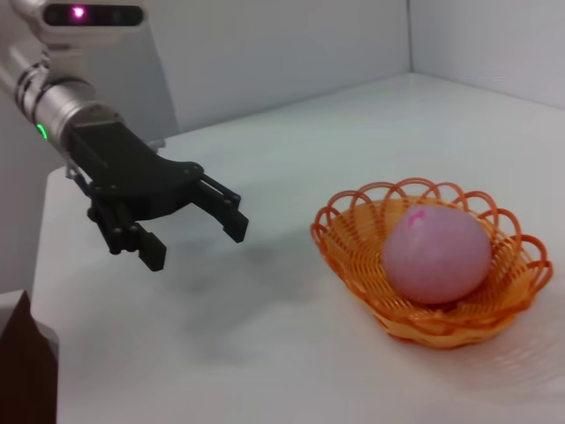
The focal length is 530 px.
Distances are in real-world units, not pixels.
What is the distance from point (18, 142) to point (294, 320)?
69.6 centimetres

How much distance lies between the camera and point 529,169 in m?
0.49

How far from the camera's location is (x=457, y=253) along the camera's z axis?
30.5 cm

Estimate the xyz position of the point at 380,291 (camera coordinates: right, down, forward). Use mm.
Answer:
(60, 50, 345)

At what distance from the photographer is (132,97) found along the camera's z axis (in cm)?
89.6

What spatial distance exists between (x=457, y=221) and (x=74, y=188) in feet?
1.70

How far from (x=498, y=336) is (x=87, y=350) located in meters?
0.26

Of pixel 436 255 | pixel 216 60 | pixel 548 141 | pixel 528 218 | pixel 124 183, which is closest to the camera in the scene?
pixel 436 255

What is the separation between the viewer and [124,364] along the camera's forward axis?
0.34 metres

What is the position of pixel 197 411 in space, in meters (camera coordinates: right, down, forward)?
(-0.050, 0.109, 0.297)

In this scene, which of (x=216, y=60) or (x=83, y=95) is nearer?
(x=83, y=95)

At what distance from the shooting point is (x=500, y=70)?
699 millimetres

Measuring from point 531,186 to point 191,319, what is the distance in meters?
0.30

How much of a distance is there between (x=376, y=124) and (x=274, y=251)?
31.8 cm

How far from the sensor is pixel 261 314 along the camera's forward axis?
1.204 ft

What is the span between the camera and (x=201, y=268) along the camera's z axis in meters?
0.44

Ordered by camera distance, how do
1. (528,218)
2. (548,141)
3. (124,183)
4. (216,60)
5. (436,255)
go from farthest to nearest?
(216,60), (548,141), (528,218), (124,183), (436,255)

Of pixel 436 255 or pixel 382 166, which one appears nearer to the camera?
pixel 436 255

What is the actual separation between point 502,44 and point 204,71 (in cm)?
42.0

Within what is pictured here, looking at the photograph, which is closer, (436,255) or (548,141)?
(436,255)

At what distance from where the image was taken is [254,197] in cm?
55.0

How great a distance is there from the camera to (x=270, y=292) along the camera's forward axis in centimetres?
38.7

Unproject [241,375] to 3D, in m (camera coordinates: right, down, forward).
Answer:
(-0.028, 0.096, 0.316)
